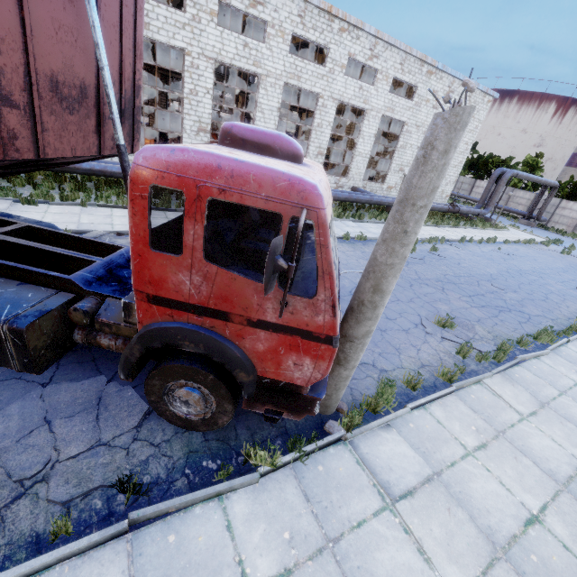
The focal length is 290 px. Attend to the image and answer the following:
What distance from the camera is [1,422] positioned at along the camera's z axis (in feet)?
12.5

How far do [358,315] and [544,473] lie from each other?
4254 millimetres

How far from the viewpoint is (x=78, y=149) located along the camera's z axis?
402 cm

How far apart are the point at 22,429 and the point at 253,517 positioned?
3.23m

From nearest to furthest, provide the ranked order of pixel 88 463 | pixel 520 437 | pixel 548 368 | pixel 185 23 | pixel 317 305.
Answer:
pixel 317 305
pixel 88 463
pixel 520 437
pixel 548 368
pixel 185 23

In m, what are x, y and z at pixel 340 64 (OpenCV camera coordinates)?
(3.54, -15.29, 19.69)

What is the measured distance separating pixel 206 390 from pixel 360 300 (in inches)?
95.7

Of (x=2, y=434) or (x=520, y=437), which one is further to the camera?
(x=520, y=437)

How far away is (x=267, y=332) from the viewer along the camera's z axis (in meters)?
3.13

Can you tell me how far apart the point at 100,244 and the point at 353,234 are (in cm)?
1282

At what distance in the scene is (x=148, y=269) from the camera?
2957 millimetres

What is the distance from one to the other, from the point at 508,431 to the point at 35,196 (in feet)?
53.2

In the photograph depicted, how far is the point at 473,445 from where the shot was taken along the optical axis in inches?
197

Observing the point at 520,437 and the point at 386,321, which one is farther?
the point at 386,321

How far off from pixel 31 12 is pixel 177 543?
5.74 meters

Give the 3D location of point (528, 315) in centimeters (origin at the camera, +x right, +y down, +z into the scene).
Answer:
(889, 98, 1068)

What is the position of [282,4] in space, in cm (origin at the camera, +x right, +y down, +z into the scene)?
(-34, -1628, 1656)

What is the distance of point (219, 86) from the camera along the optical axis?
31625 mm

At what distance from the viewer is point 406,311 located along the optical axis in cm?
897

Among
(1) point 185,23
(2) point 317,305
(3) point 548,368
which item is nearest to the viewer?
(2) point 317,305

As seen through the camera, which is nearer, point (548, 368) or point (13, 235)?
point (13, 235)

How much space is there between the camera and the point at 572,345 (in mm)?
9180

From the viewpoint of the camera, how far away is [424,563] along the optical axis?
3.39m
